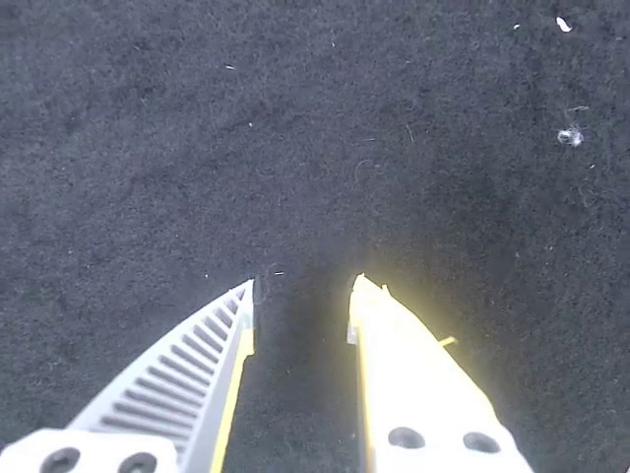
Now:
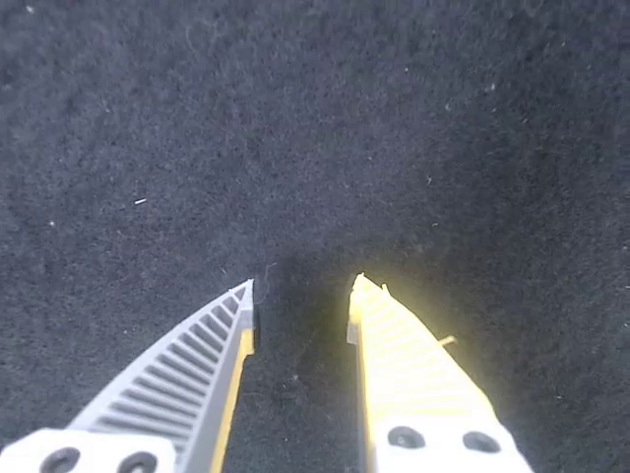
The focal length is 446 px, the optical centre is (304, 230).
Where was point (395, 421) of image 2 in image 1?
on the gripper
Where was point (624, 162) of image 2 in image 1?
out of view
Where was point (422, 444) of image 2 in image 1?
on the gripper
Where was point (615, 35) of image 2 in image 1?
out of view
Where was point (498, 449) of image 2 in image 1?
on the gripper
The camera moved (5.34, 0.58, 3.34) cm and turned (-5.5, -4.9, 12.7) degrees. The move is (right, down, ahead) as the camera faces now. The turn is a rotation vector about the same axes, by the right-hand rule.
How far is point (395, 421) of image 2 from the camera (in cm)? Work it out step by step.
In image 1: it moves with the camera, so can't triangulate
Depth by eye ≈ 7.8 cm
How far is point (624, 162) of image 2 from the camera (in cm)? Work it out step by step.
In image 1: out of view, so can't triangulate
Depth by eye ≈ 13.7 cm
